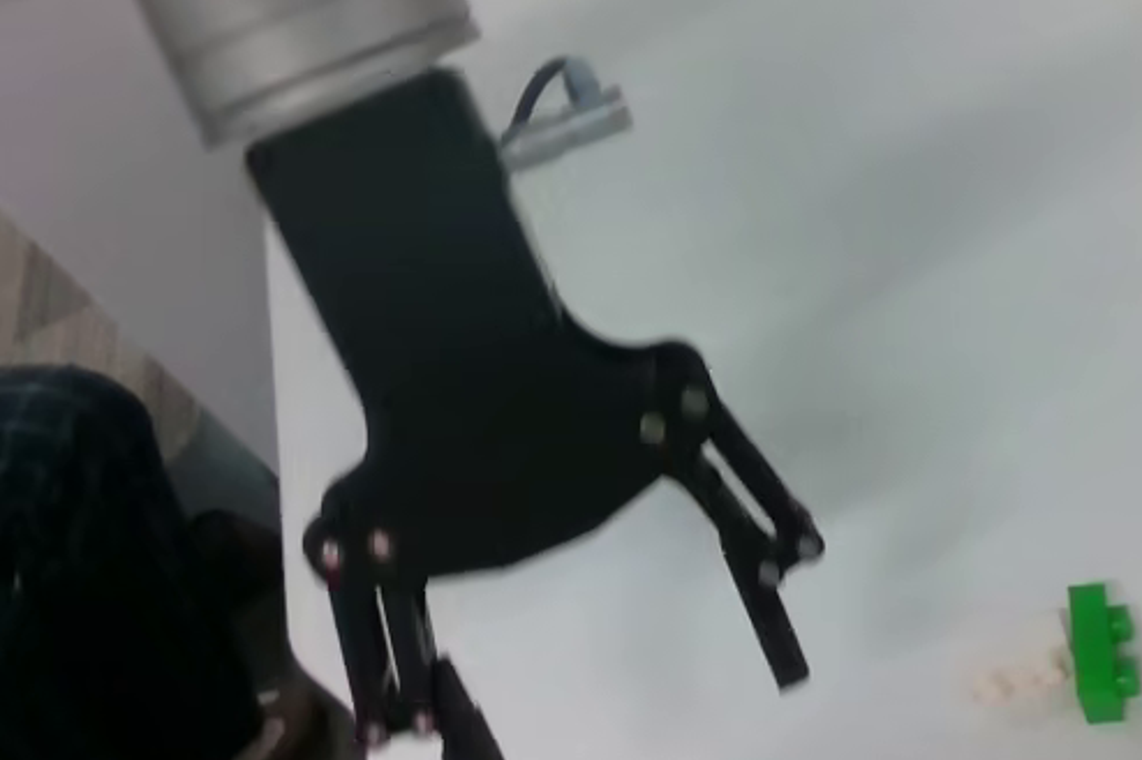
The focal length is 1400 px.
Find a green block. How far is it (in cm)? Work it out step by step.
Pixel: (1101, 627)
Endpoints: (1096, 586), (1112, 721)
Span in pixels = sqrt((1112 - 1096)^2 + (721 - 586)^2) = 136 px
True span ≈ 3.3 cm
Distance from the camera = focal length * true span / span in pixels = 1400 * 3.3 / 136 = 34.0 cm
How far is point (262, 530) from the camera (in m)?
1.603
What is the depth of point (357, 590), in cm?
28.9
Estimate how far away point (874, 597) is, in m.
0.400
